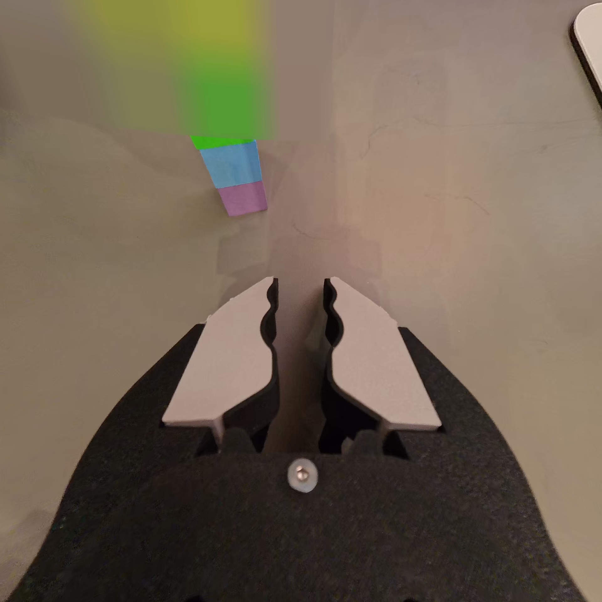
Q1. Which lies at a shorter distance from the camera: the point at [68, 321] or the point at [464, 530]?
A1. the point at [464, 530]

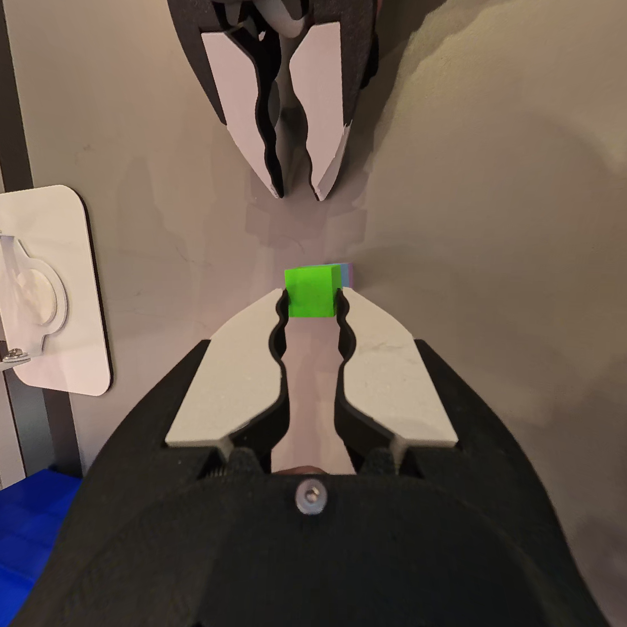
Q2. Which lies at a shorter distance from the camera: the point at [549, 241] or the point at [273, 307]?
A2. the point at [273, 307]

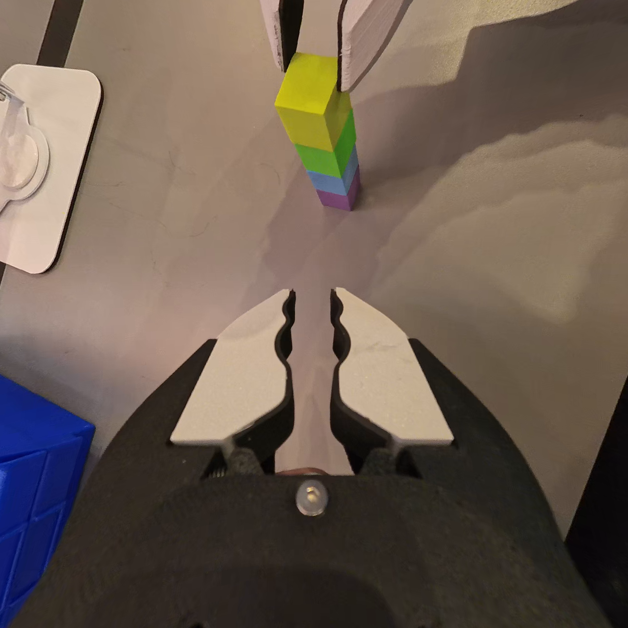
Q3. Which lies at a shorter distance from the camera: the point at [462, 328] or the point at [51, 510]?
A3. the point at [462, 328]

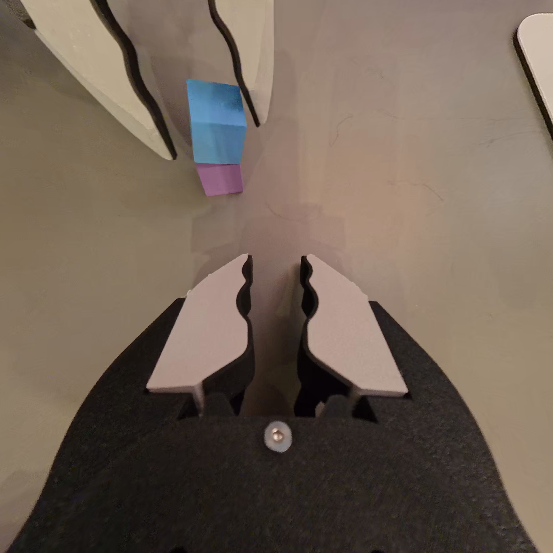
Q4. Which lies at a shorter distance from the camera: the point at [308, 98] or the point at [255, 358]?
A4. the point at [255, 358]

